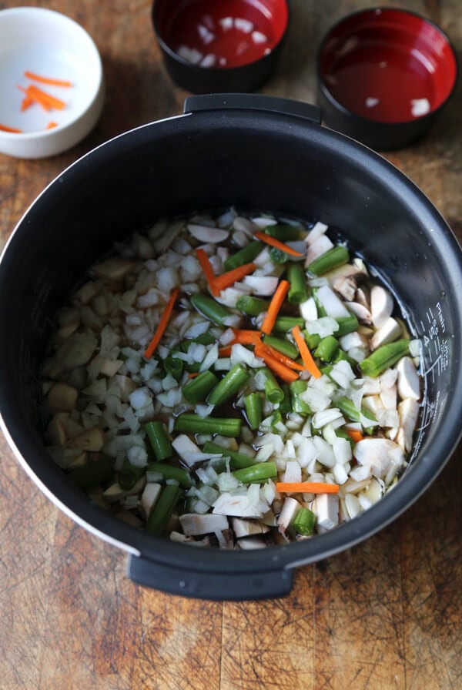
Does the sliced mushroom located at [408, 380] surpass 0.02 metres in width? Return a boolean. Answer: false
Judging from the image, how far is the sliced mushroom located at [408, 380] from the carrot stick located at [162, 324] (metres)? A rough figure will do. Answer: 0.12 metres
Give the true size of the pot handle located at [210, 581] along its longest axis. Answer in metres. A rough figure will do. Answer: 0.06 metres
What's the end-to-end length of the carrot stick located at [162, 324] (metres)? A rough figure will do. Answer: 0.04 metres
Estimate the actual length of the green bean piece located at [208, 425]. Answer in metres. A rough figure will do. Answer: 0.03 metres
Tell me how wide the red lacquer bowl located at [385, 75] is. Answer in metres. A rough figure will do. Answer: 0.07 metres
Range to the pot handle located at [210, 581] (metres)? A rough figure will do. Answer: 0.42 metres
